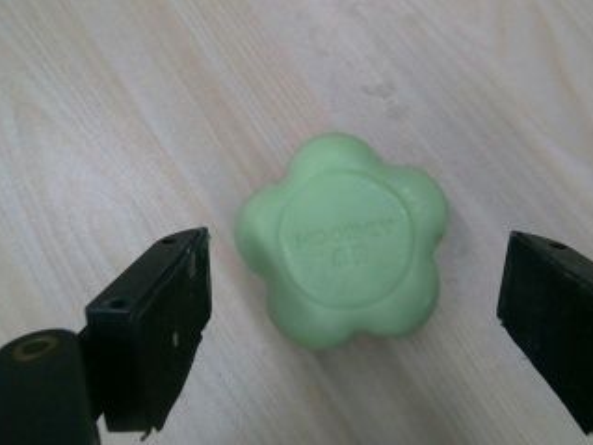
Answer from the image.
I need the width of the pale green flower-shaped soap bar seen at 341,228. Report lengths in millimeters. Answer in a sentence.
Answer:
The true width of the pale green flower-shaped soap bar seen at 341,228 is 56 mm.
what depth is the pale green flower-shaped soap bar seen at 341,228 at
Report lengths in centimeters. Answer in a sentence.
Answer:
Looking through the camera, the pale green flower-shaped soap bar seen at 341,228 is about 11 cm away.
